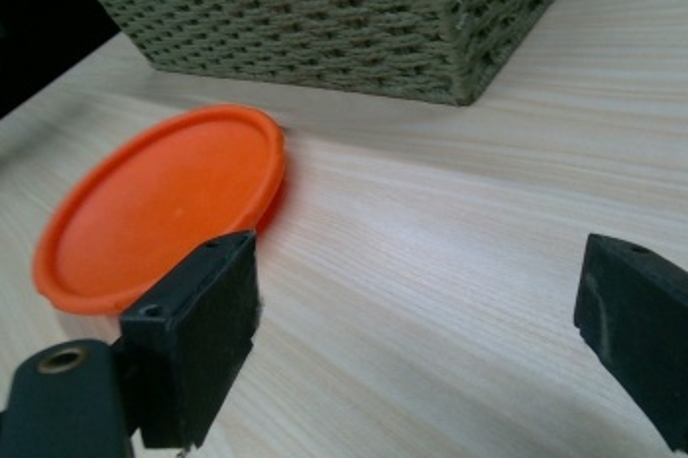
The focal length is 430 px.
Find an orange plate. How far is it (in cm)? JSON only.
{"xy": [183, 187], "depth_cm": 26.0}
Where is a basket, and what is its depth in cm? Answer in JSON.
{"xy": [419, 42], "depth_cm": 20.6}
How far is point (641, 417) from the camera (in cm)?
11.3
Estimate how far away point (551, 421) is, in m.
0.12
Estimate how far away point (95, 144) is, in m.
0.38
